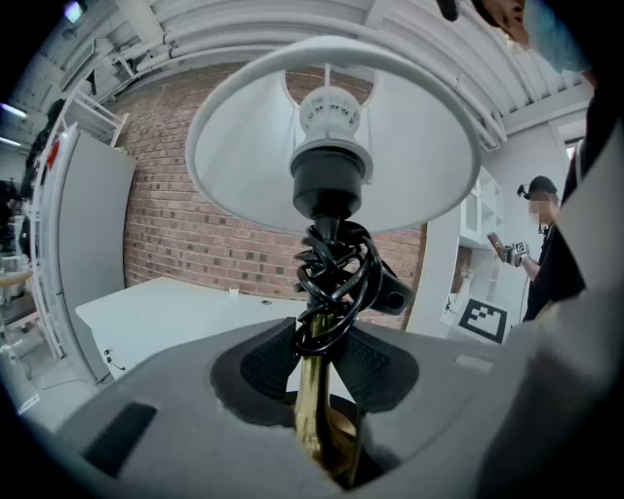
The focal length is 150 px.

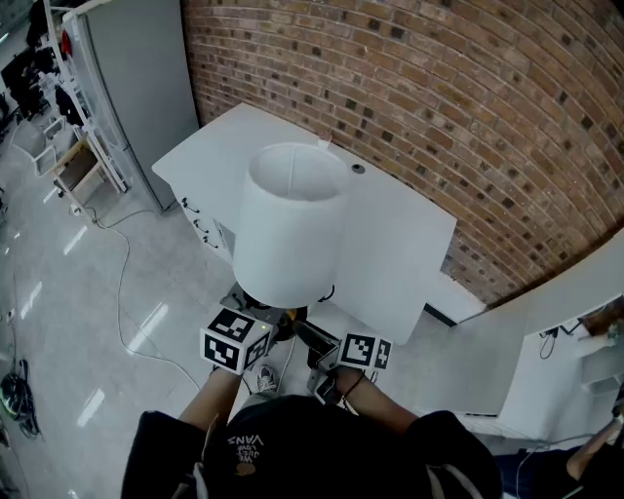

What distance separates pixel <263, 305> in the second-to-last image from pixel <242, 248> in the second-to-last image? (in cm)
about 33.7 cm
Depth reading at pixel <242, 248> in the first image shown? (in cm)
about 78.5 cm
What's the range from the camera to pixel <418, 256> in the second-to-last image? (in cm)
about 95.4 cm
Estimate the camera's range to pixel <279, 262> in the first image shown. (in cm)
about 81.9 cm
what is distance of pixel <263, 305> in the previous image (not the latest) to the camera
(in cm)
about 71.7 cm
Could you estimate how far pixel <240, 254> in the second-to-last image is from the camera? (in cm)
about 78.5 cm
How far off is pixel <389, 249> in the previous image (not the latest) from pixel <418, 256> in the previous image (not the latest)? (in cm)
about 28.7 cm
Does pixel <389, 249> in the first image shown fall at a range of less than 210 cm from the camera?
yep
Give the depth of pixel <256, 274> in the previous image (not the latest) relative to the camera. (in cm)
about 80.4 cm
